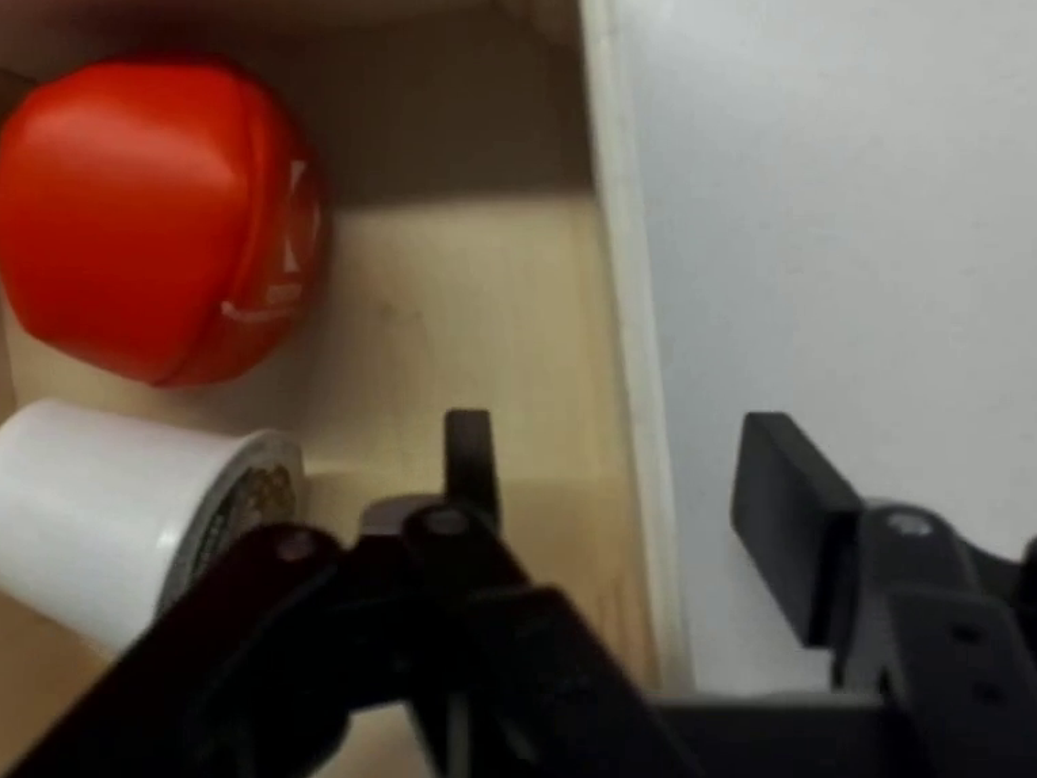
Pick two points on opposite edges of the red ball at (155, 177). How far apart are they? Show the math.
Real size ~ 5.2 cm
Edge pixels: (155, 60), (155, 386)
Size in the image = 386 - 60 = 326 px
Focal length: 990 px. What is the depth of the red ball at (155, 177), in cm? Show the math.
Depth = focal length * real size / size in the image = 990 * 5.2 / 326 = 15.8 cm
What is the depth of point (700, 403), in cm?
18.8
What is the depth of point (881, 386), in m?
0.183
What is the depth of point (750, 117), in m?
0.182
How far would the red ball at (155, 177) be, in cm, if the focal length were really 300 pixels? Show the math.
Depth = focal length * real size / size in the image = 300 * 5.2 / 326 = 4.8 cm
